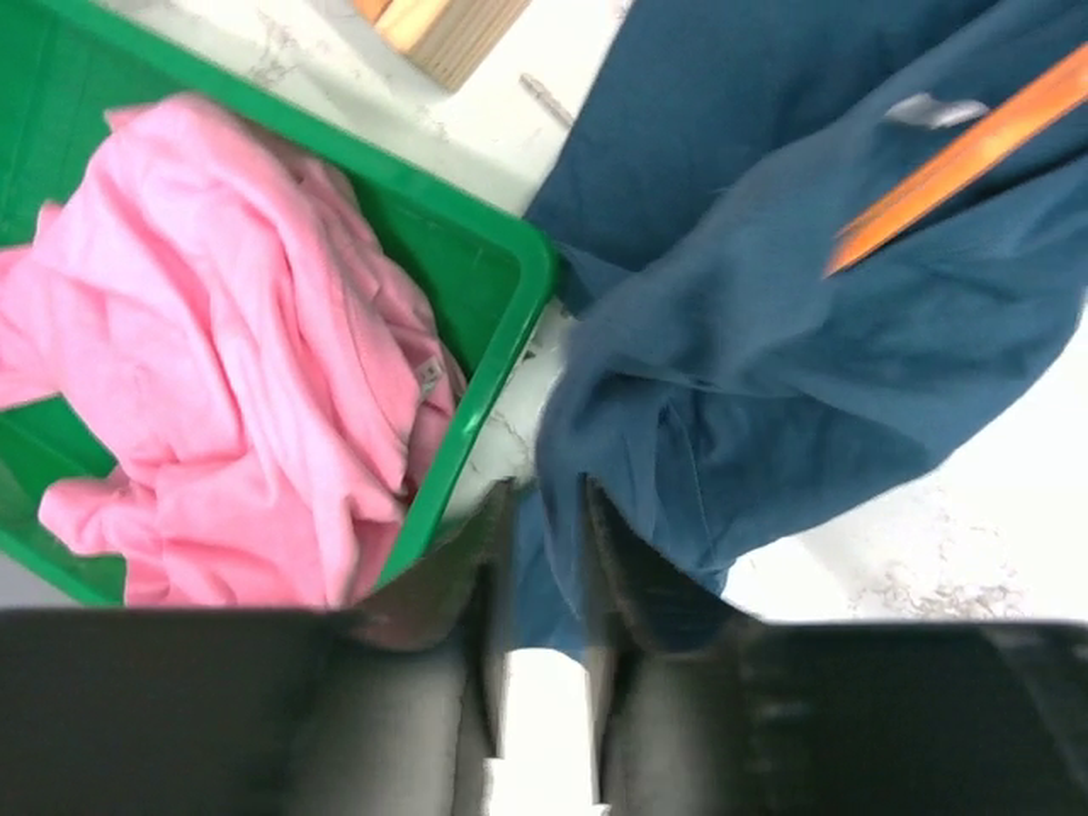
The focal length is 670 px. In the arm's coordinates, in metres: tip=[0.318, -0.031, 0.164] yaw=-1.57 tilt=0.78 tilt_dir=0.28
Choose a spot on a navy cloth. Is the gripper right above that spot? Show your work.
Navy cloth: at (742, 395)
Spot straight below the gripper: (639, 407)
Error right in the picture ~ 0.043 m
Error up in the picture ~ 0.010 m
Picture right, in the arm's axes = (cos(yaw), sin(yaw)) = (cos(-1.57), sin(-1.57)) = (0.001, -1.000)
Picture up, in the arm's axes = (-sin(yaw), cos(yaw)) = (1.000, 0.001)
Move = error right * picture right + error up * picture up = 0.043 * (0.001, -1.000) + 0.010 * (1.000, 0.001) = (0.010, -0.043) m
New position = tip + move = (0.318, -0.031) + (0.010, -0.043) = (0.328, -0.074) m
Distance to move = sqrt(0.010**2 + (-0.043)**2) = 0.044 m
Lined up (within 0.02 m)? 0.044 >= 0.02, so no
